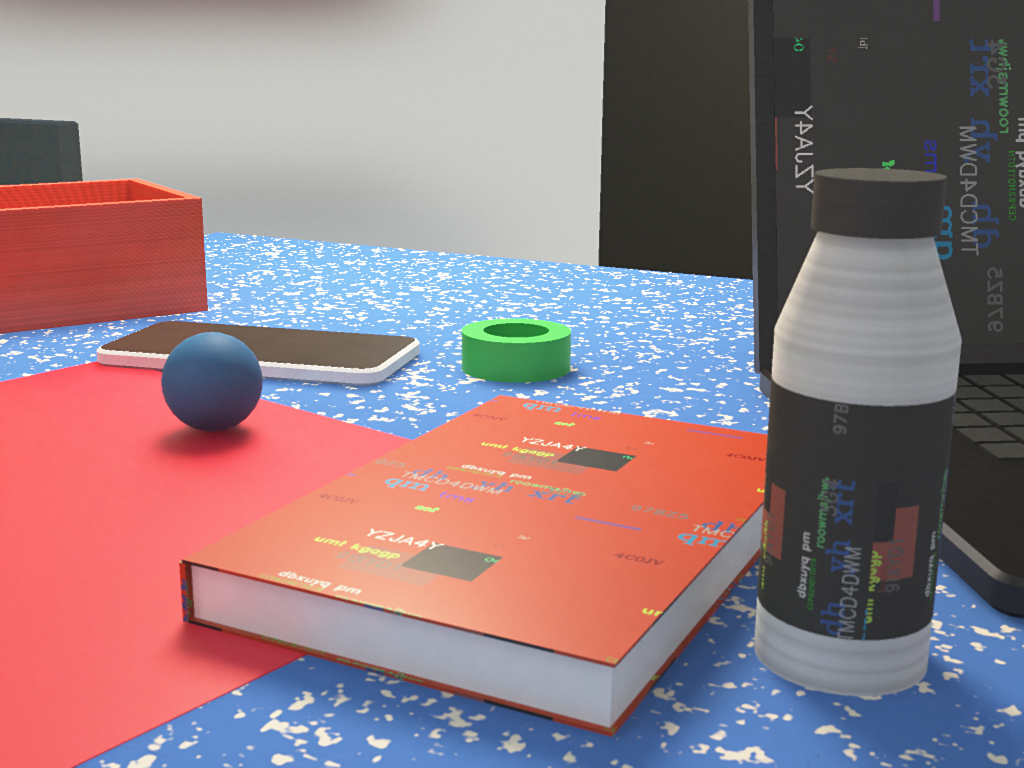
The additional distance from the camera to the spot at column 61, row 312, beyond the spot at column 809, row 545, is 39 centimetres.
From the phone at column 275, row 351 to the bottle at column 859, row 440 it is 37 centimetres.
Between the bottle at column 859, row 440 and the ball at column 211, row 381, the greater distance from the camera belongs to the ball.
